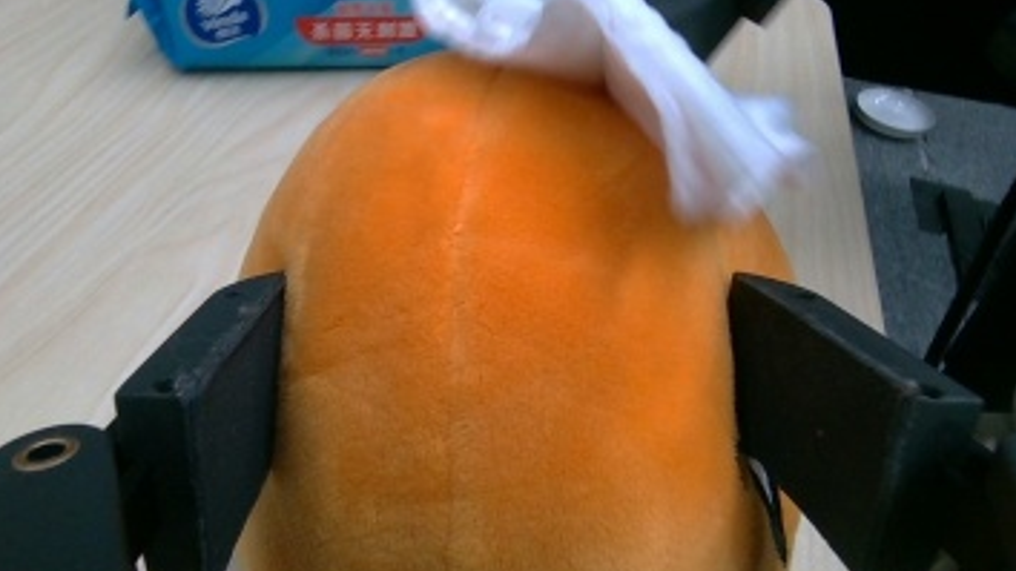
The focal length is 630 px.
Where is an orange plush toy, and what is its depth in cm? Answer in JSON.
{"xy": [492, 357], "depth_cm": 7.3}
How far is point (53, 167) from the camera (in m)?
0.250
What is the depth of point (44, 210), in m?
0.234
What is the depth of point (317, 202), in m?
0.086
